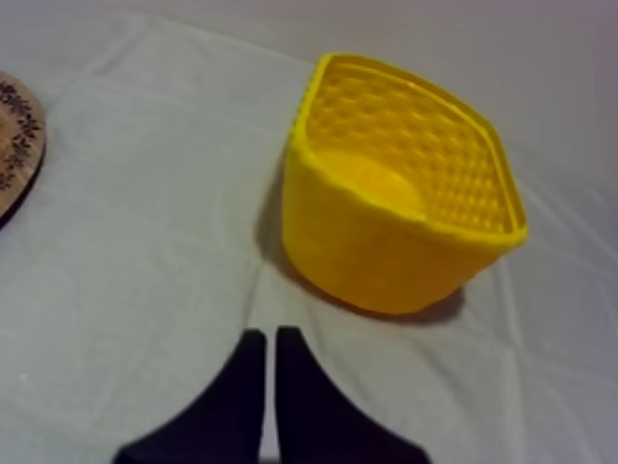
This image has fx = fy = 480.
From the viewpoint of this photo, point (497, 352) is 37.0 centimetres away.
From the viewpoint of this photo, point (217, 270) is 33.5 centimetres away.
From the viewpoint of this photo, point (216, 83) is 50.7 centimetres away.
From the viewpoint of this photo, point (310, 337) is 32.2 centimetres away.
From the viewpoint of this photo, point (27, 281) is 27.3 centimetres away.
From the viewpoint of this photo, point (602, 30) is 54.3 centimetres away.
